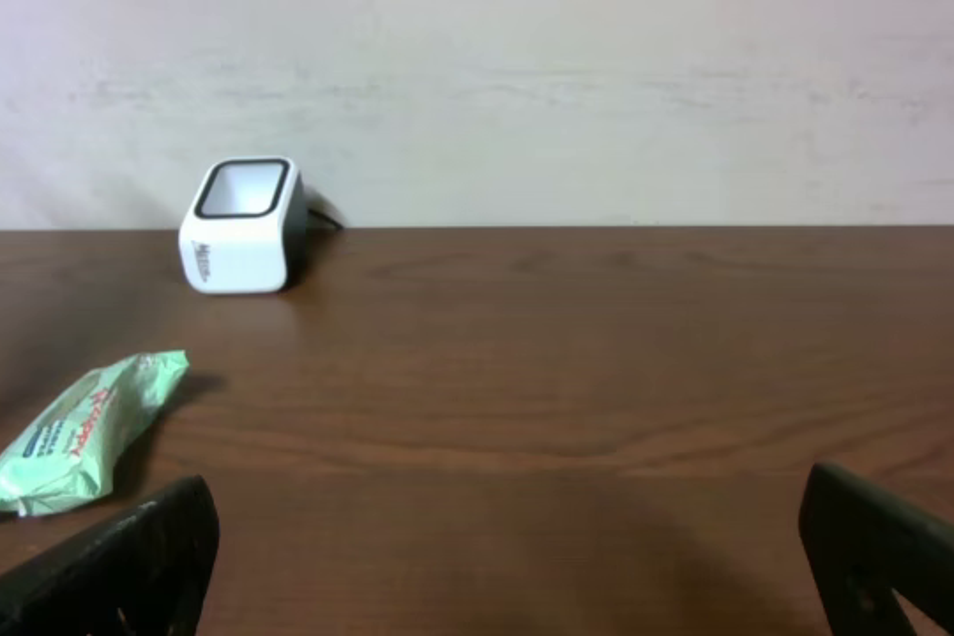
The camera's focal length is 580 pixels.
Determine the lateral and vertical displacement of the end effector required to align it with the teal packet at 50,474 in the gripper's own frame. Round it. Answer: Left: 0.23 metres / down: 0.12 metres.
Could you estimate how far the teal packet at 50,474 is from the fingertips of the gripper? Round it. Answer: 0.30 metres.
